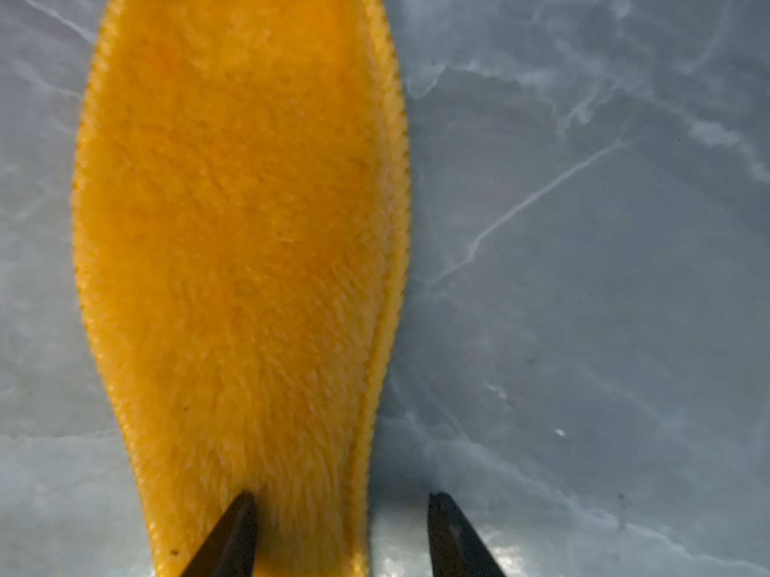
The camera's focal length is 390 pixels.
Operator: In the camera on the hand, the orange-yellow insole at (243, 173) is how much up or down from the gripper center line?
Robot: 0.070 m up
Operator: What left-right shift would put the TCP in line with the orange-yellow insole?
Robot: 0.024 m to the left
Operator: how far ahead of the gripper tips is the orange-yellow insole along its axis
Robot: approx. 0.032 m
